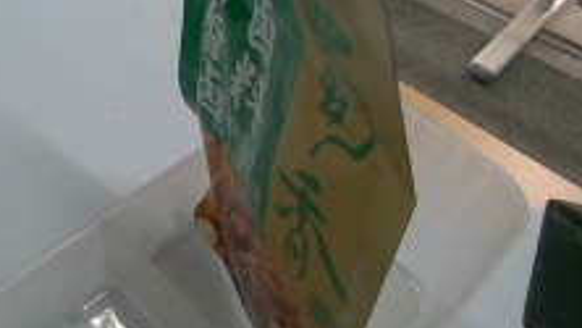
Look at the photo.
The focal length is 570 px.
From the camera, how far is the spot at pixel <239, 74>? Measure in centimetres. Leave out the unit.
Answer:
20
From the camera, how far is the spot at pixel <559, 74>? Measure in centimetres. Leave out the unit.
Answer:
156
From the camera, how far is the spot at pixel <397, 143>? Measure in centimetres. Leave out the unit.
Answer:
12
